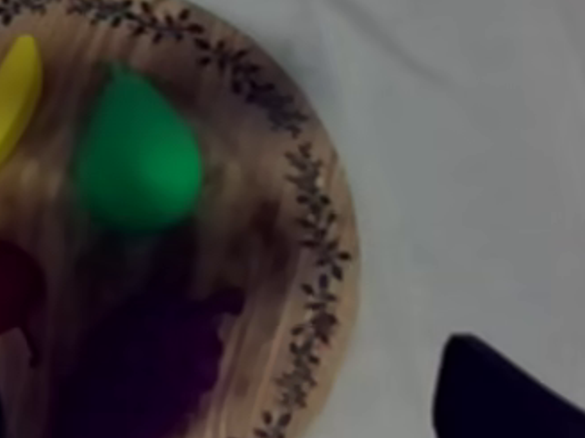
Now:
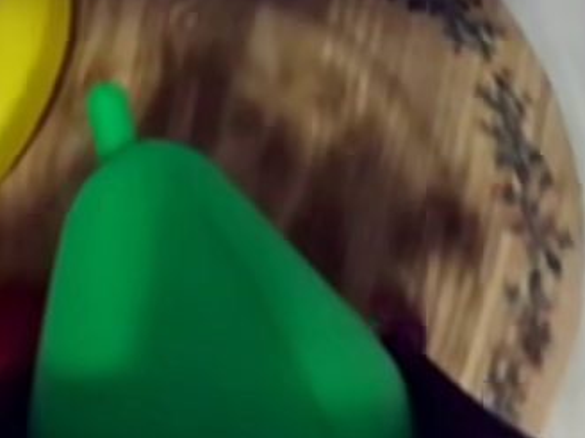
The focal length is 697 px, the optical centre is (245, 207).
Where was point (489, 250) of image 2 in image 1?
[292, 257]
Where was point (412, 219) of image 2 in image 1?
[242, 236]
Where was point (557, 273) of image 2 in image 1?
[339, 277]
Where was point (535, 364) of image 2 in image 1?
[324, 341]
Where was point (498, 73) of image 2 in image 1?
[301, 145]
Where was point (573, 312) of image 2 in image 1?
[352, 302]
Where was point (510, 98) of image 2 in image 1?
[308, 161]
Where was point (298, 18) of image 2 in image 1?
[178, 102]
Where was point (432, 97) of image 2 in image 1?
[258, 157]
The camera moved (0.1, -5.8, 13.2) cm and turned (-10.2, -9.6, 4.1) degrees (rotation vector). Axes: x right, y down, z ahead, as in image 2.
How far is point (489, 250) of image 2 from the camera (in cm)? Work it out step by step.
Match in image 1: (292, 257)
Lens distortion: too large to triangulate
Estimated depth ~ 23.2 cm
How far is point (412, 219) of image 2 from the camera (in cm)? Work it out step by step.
Match in image 1: (242, 236)
Lens distortion: small
Without the rotation = (242, 236) rotated by (10.2, 9.6, -4.1) degrees = (358, 107)
Parallax in y = 107 - 219 = -112 px
Pixels from centre = 107 - 207 = -100 px
Depth = (focal length * move down - pixels from centre * move ahead) / parallax = (697 * (-5.8) - (-100) * 13.2) / (-112) = (-4042.6 - (-1320)) / (-112) = -2722.6 / (-112) = 24.3 cm
